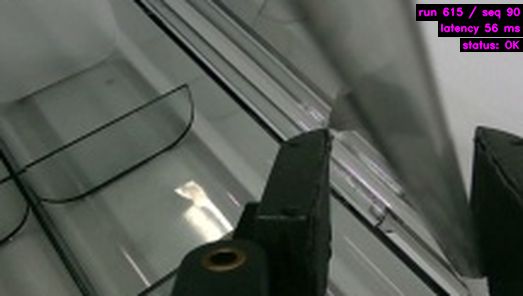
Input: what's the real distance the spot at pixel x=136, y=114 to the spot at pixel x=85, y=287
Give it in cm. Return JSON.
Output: {"result_cm": 5.5}
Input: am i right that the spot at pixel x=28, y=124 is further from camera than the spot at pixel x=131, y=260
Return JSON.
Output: {"result": true}
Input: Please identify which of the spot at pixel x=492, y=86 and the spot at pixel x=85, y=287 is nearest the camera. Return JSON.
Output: {"result": "spot at pixel x=85, y=287"}
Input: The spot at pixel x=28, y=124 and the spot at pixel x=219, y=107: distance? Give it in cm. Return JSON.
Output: {"result_cm": 7.1}
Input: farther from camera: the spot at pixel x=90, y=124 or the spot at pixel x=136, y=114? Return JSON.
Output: {"result": "spot at pixel x=90, y=124"}
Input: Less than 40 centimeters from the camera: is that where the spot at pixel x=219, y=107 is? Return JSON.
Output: {"result": true}
